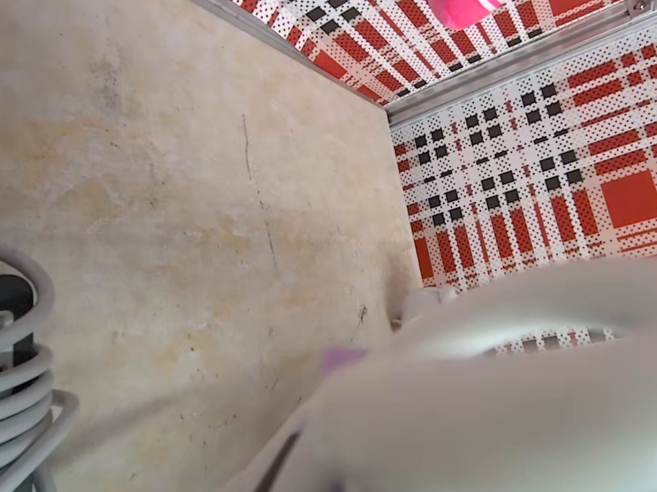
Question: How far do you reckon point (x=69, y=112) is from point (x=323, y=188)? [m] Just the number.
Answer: 0.293

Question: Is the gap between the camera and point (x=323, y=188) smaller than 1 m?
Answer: Yep.

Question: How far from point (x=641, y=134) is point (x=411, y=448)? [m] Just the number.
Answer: 0.752

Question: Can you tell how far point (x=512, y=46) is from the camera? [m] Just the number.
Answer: 0.704

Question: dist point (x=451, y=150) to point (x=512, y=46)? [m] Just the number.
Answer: 0.194

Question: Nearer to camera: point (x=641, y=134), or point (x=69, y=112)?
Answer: point (x=69, y=112)

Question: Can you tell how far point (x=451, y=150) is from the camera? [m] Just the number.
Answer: 0.803

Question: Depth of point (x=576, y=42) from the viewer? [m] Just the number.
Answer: 0.663

